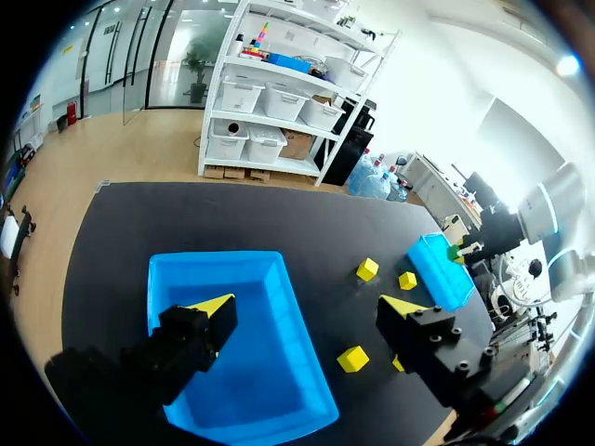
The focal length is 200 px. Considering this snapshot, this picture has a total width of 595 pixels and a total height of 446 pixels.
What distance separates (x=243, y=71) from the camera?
122.1cm

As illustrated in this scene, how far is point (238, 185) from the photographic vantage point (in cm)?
41.6

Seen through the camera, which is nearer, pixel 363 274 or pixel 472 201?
pixel 363 274

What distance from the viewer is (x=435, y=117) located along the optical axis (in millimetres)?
2260

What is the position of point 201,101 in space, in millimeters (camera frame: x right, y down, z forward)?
(-1603, -1913, 2213)

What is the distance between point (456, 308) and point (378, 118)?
8.261 feet

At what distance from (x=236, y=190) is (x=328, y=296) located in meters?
0.290

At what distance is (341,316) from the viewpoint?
0.303 metres

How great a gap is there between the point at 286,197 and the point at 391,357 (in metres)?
0.408

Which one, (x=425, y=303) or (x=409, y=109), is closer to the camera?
(x=425, y=303)

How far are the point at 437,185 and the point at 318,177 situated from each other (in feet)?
7.435

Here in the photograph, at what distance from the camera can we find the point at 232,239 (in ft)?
1.053

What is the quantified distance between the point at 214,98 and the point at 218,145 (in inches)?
15.31

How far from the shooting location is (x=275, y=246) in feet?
1.142

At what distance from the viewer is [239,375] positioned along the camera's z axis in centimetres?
18.4

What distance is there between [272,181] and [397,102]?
2002 millimetres

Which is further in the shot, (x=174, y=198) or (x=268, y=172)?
(x=268, y=172)

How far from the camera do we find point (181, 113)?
80.46 inches

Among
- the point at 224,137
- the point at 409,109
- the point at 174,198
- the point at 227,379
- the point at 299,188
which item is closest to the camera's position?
the point at 227,379

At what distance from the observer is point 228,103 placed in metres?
1.090

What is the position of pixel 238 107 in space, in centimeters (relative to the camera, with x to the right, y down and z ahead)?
(-48.1, -84.8, 113.8)

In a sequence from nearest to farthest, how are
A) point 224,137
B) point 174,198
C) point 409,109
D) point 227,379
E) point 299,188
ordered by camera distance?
point 227,379 < point 174,198 < point 224,137 < point 299,188 < point 409,109

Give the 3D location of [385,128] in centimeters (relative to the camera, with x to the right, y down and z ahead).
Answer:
(109.4, -136.6, 231.3)
